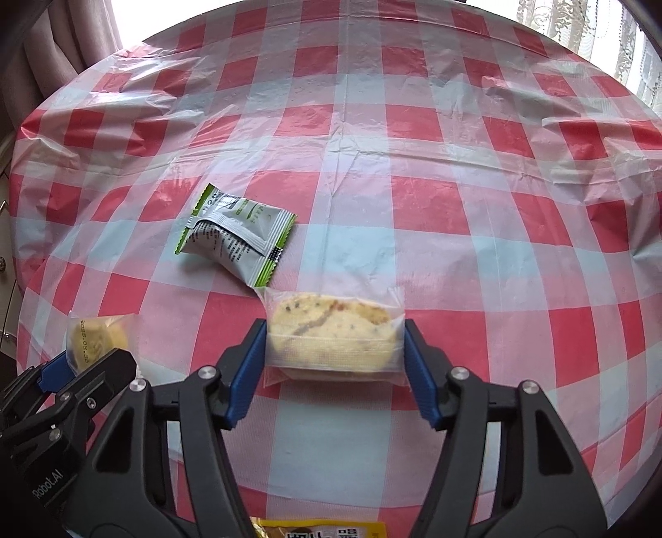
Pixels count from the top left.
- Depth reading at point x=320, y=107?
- 243 mm or so.
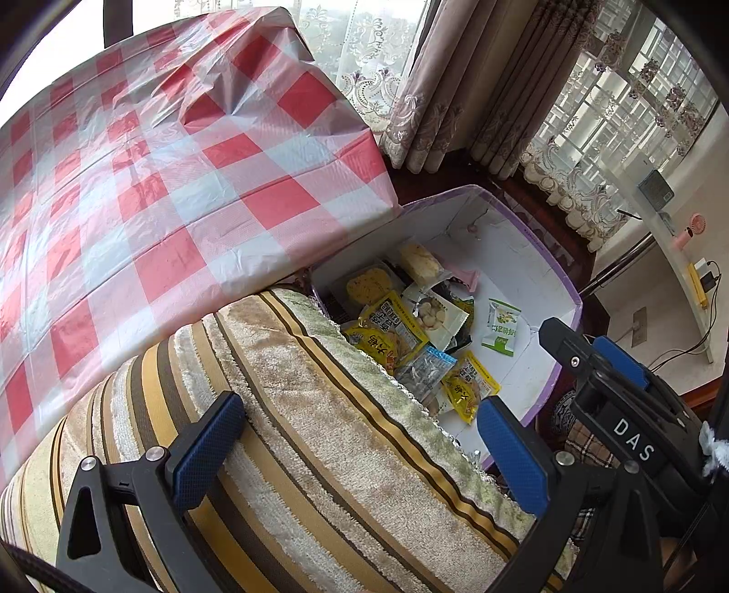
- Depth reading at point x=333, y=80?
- 747 mm or so.
